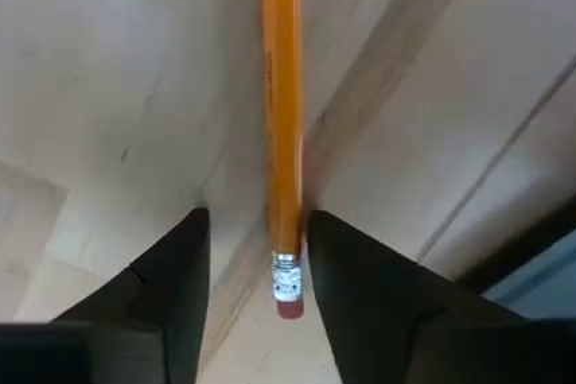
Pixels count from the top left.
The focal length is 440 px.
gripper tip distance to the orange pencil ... 36 mm.
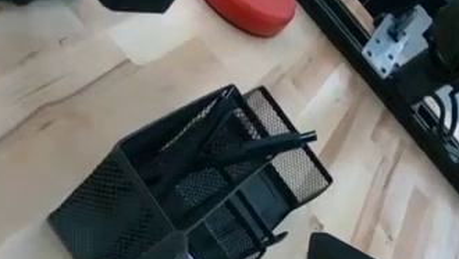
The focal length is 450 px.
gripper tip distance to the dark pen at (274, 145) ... 173 mm.
